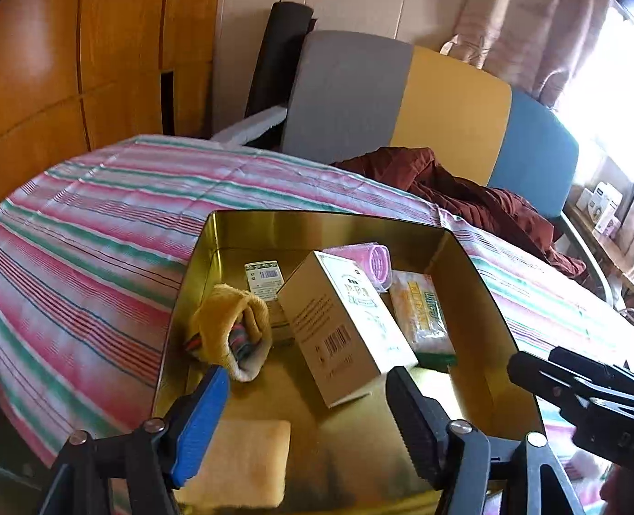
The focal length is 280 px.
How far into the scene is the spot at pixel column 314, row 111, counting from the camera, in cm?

Roughly 89.9 cm.

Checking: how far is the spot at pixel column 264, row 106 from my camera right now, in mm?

Maybe 971 mm.

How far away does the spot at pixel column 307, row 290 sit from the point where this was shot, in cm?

Approximately 19.1 cm.

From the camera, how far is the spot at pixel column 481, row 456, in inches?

I'd say 2.1 in.

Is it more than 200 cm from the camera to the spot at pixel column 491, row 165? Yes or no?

no

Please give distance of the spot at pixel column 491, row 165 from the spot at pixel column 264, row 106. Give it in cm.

Somewhere around 85.5 cm.

